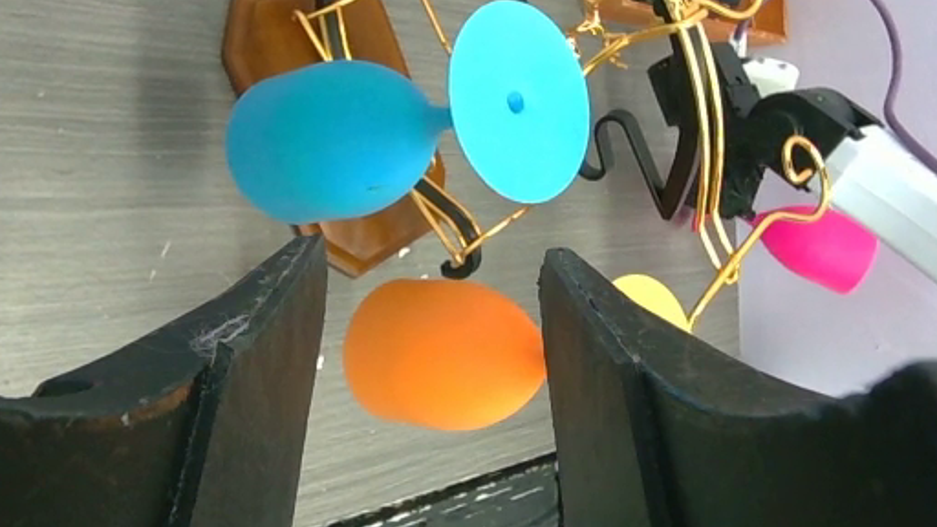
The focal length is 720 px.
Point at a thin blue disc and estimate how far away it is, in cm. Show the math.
Location: (520, 107)
Endpoints: (518, 2), (518, 202)
Apparent span = 202 - 2 = 200 px
Actual span ≈ 7.3 cm
Depth = focal length · actual span / apparent span = 720 · 7.3 / 200 = 26.3 cm
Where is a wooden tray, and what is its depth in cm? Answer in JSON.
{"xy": [264, 46], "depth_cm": 47.8}
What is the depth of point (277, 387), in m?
0.104
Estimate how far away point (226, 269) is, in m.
0.470
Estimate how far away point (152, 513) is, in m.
0.061
